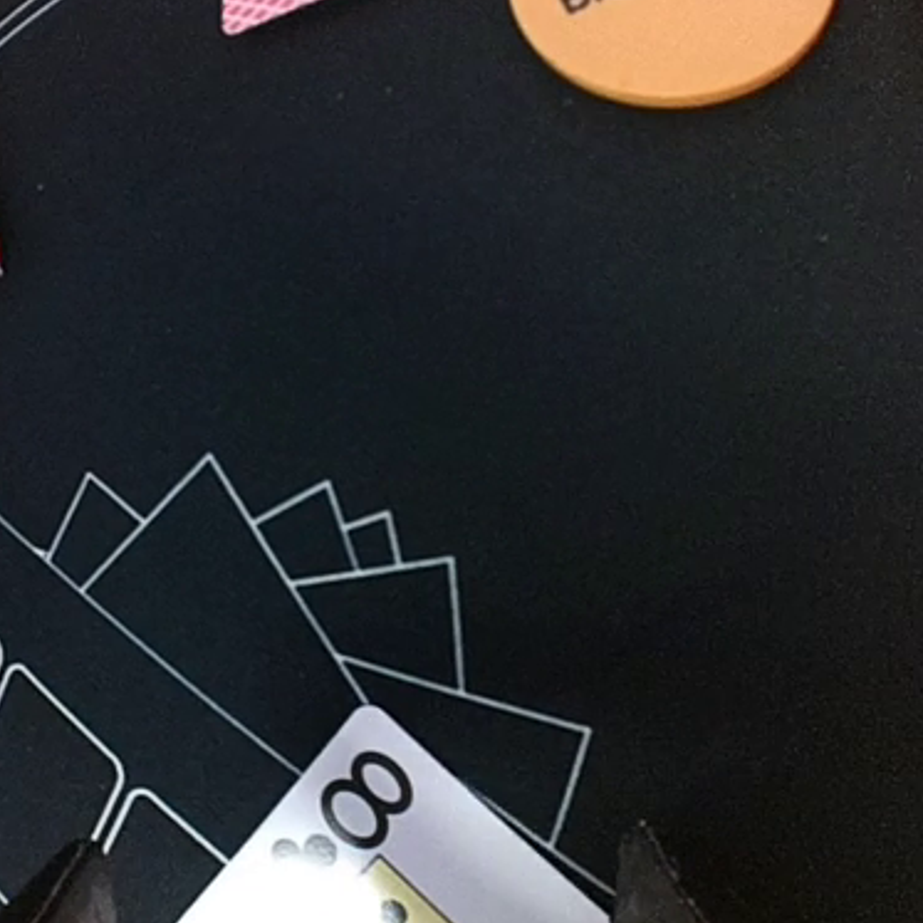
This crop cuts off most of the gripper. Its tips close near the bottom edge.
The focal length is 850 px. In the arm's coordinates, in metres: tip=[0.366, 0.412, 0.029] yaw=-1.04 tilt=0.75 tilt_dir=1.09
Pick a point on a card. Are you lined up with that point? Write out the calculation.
Card: at (387, 919)
Going straight down, the gripper lands at: (417, 852)
Gap right in the image ≈ -0.005 m
Gap up in the image ≈ -0.010 m
Image right, in the arm's axes = (cos(yaw), sin(yaw)) = (cos(-1.04), sin(-1.04)) = (0.506, -0.862)
Image up, in the arm's axes = (-sin(yaw), cos(yaw)) = (0.862, 0.506)
Move = gap right × image right + gap up × image up = -0.005 × (0.506, -0.862) + (-0.010) × (0.862, 0.506) = (-0.011, -0.001) m
Goal = tip + move = (0.366, 0.412) + (-0.011, -0.001) = (0.355, 0.411) m
Distance to move = √((-0.011)² + (-0.001)²) = 0.011 m
Lined up (within 0.02 m)? 0.011 < 0.02, so yes
